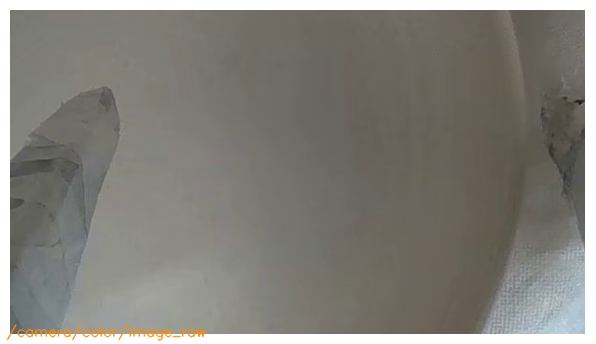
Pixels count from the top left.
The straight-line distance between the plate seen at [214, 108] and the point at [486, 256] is 3.0 in.
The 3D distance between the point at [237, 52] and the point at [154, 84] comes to 0.9 in.
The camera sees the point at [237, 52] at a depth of 5.9 in.
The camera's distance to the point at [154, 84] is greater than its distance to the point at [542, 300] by 1.0 in.
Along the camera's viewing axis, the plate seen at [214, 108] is 6.0 in out.
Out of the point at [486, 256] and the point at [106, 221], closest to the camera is the point at [486, 256].
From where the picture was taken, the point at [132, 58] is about 5.9 in away.
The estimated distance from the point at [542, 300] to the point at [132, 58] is 4.5 in.
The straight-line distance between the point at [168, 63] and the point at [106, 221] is 1.8 in.
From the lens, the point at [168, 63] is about 6.0 in away.
